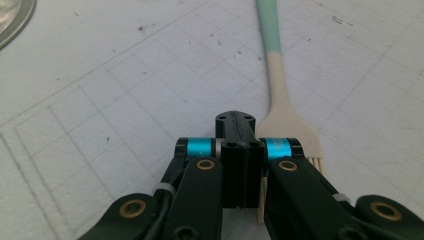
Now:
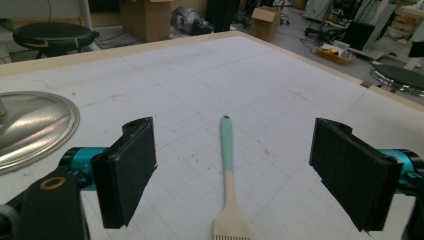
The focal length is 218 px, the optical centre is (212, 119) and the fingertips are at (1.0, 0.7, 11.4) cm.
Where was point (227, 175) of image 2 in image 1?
[271, 59]
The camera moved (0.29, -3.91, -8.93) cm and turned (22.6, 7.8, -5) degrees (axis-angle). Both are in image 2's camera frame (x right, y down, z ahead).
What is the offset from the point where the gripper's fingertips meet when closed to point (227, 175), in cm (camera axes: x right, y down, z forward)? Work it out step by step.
In image 1: (271, 59)
Lens distortion: small
Without the rotation = (271, 59) rotated by (-22.6, -7.8, 5) degrees = (240, 151)
Parallax in y = 151 - 175 = -24 px
Pixels from centre = 151 - 119 = 32 px
Depth = (focal length × move down - pixels from centre × move ahead) / parallax = (218 × (-3.91) - 32 × (-8.93)) / (-24) = (-852.38 - (-285.76)) / (-24) = -566.62 / (-24) = 23.6 cm
Right of the camera = (x - centre x) × depth / focal length = (227 - 212) × 23.6 / 218 = 1.6 cm
Down from the camera = (y - centre y) × depth / focal length = (175 - 119) × 23.6 / 218 = 6.1 cm
Offset = (right, down, depth) - fingertips = (1.6, 6.1, 23.6) - (1.0, 0.7, 11.4) = (0.6, 5.4, 12.2) cm
Would closing now pinch that exact spot? no
